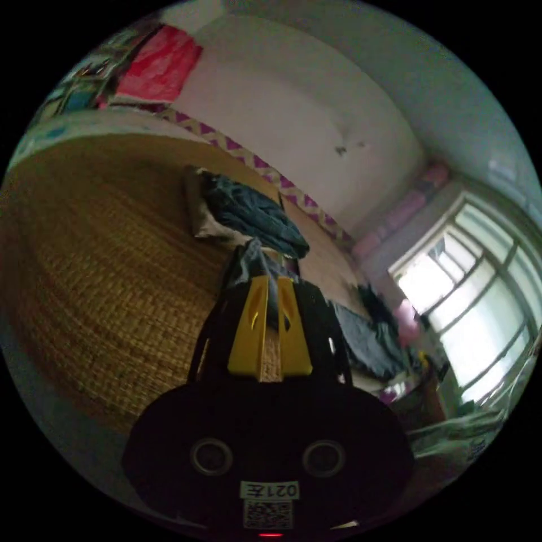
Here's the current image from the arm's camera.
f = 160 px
Query: How far are pixel (292, 242) and pixel (262, 131) from each other (cm)?
Result: 182cm
Query: i need the depth for pixel (292, 242)
Measure in cm.
Result: 57cm
Query: which of pixel (231, 206) and pixel (348, 191) does the camera see from farther away
Result: Pixel (348, 191)
Query: I'd like to know which is nearer the camera: pixel (361, 174) or pixel (262, 131).
Result: Pixel (262, 131)
Query: What's the spatial distance between pixel (361, 174) and pixel (348, 191) (cm)?
Result: 32cm
Query: What's the camera's distance to pixel (343, 204) (cm)?
Result: 214cm
Query: In the actual world, pixel (376, 151) is how far from pixel (343, 204) (cm)?
Result: 96cm
Query: What's the range from the camera to pixel (376, 151) (cm)?
Result: 152cm
